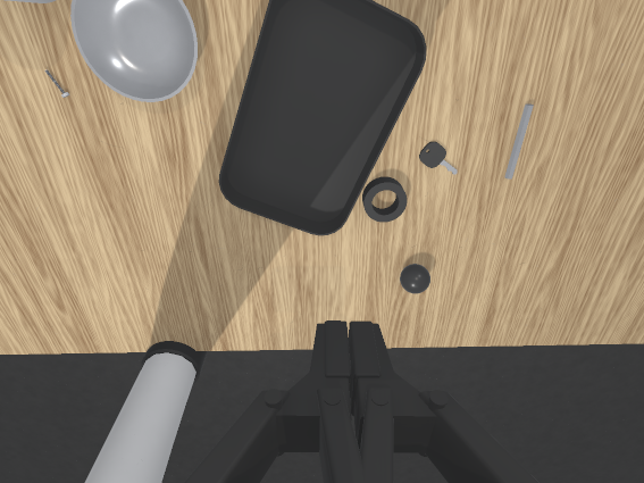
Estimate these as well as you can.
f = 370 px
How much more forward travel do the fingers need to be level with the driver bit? Estimated 32.3 cm.
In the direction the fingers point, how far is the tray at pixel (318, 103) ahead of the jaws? That'd be 32.7 cm.
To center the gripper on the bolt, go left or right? Confirmed: left.
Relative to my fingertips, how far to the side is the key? Looks like 12.3 cm to the right.
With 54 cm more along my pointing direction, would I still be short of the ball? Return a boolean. false
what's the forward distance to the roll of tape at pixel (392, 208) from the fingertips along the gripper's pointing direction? About 31.9 cm.
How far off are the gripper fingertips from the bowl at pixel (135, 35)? roughly 38.4 cm
